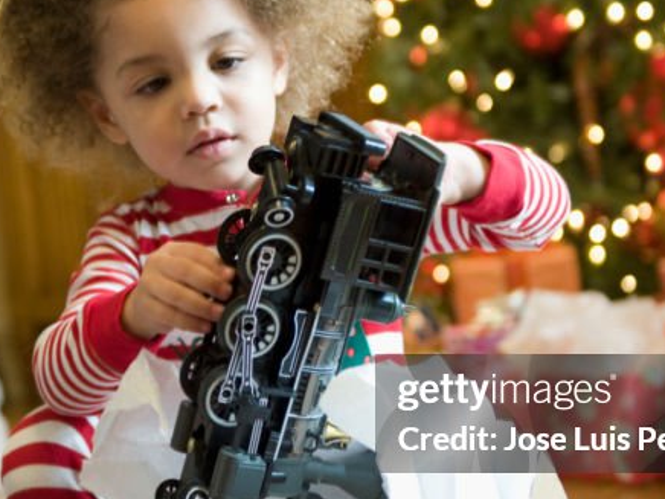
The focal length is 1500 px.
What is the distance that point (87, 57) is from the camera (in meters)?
1.22

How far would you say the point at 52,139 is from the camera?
130 cm

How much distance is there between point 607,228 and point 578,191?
0.09 m

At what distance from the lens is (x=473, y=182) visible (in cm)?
109

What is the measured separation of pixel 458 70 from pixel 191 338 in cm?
189

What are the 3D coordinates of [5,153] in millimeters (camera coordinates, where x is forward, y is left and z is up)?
(4061, 897, 264)

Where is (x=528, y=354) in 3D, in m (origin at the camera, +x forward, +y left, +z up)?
(2.27, -0.29, -0.16)

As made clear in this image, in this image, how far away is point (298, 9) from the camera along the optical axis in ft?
4.00

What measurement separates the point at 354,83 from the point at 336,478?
685 millimetres

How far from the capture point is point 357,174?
837 millimetres

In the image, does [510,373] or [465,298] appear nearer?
[510,373]

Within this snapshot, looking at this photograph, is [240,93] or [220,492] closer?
[220,492]

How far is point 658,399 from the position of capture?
209 centimetres

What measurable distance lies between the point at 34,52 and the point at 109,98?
98 millimetres

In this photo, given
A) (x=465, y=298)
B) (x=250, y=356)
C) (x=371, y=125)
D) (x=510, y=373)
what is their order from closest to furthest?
(x=250, y=356)
(x=371, y=125)
(x=510, y=373)
(x=465, y=298)

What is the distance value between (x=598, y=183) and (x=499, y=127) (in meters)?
0.22

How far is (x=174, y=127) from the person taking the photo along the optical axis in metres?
1.11

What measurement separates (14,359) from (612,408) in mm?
2346

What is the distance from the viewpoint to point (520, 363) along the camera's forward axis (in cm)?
221

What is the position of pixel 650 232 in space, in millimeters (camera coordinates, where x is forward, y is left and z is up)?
(2999, -623, 33)

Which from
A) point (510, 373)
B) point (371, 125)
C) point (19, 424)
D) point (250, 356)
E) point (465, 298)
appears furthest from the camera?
point (465, 298)

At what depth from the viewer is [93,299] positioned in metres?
1.09

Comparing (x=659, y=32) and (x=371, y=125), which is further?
(x=659, y=32)
